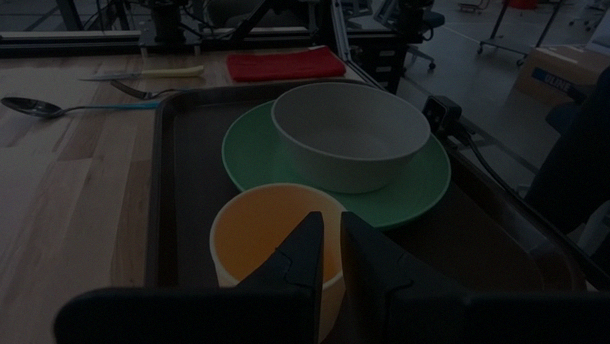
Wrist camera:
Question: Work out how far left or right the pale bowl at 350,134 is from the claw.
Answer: Seen from the wrist camera, the pale bowl at 350,134 is offset from the fingertips by 48 mm to the right.

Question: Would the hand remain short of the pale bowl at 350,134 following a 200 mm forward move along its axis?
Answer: Yes.

